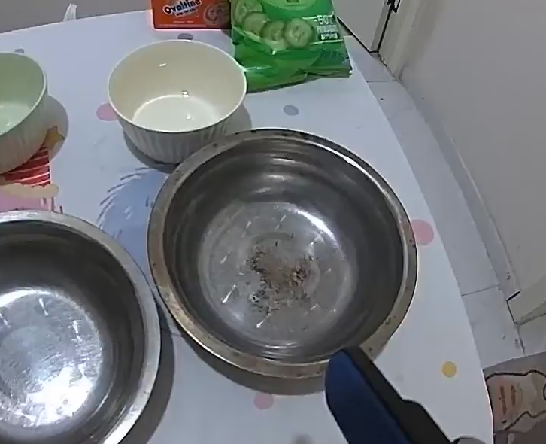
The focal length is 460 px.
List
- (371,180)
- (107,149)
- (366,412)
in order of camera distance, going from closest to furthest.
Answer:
(366,412) < (371,180) < (107,149)

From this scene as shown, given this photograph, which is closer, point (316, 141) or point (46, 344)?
point (46, 344)

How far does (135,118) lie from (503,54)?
1085 mm

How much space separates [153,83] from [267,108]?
10.8 cm

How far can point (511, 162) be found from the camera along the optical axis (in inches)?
45.24

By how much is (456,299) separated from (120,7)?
3.433 ft

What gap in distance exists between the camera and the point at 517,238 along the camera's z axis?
116.2 centimetres

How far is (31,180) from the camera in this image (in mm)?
349

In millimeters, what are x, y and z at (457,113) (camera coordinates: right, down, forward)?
(591, -320, 1332)

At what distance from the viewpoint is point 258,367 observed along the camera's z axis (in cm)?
25.5

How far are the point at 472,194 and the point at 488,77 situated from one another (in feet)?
1.116

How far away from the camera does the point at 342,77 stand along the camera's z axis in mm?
471

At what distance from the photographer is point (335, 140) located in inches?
16.66

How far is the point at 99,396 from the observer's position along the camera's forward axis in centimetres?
27.0

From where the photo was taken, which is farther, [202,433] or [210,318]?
[210,318]

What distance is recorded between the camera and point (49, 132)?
379 millimetres

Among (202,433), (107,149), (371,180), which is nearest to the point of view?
(202,433)

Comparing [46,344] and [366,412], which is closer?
[366,412]

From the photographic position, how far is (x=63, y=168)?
0.361m

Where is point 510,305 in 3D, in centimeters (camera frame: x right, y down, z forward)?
(69.9, 22.7, 119.0)

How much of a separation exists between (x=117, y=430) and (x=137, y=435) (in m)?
0.051

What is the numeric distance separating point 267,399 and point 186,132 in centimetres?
19.7

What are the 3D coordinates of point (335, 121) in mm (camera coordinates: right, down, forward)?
(62, -94, 435)
